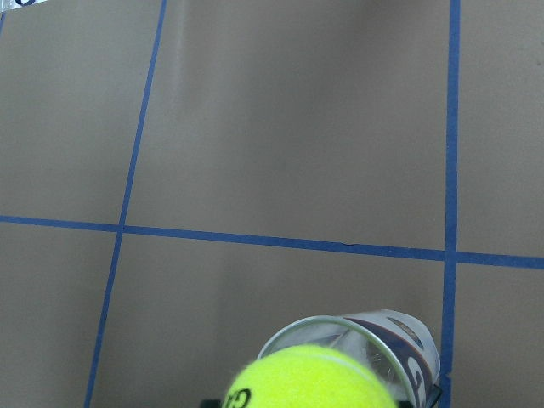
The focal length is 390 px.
Which has the larger distance to the camera, the point at (350, 69) or the point at (68, 173)?
(1) the point at (68, 173) (2) the point at (350, 69)
1
Please identify which of the point at (473, 303) and the point at (382, 173) is nearest the camera.
(1) the point at (473, 303) (2) the point at (382, 173)
1
Camera-to-point at (182, 164) range?
(1) 101.0 centimetres (2) 50.7 centimetres (3) 201.3 centimetres
2
Depth to the point at (309, 176), please.
(1) 74.6 centimetres (2) 43.4 centimetres
2
